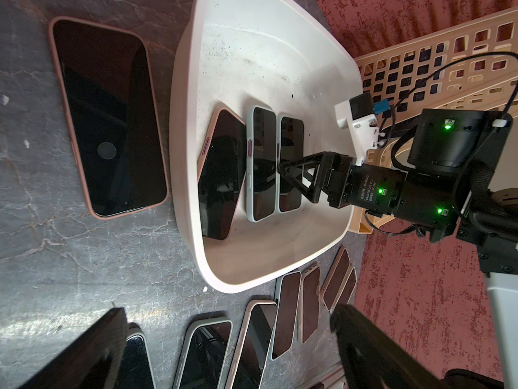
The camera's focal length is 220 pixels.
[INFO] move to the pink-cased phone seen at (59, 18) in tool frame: 12.9 centimeters to the left, 12.4 centimeters up, 13.9 centimeters forward
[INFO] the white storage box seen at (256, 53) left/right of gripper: Right
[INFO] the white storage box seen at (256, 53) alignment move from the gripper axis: 3.4 centimeters to the right, 11.3 centimeters up
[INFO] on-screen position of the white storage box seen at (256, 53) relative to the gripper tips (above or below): Above
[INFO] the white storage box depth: 29.6 centimeters
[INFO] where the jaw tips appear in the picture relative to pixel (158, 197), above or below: Below
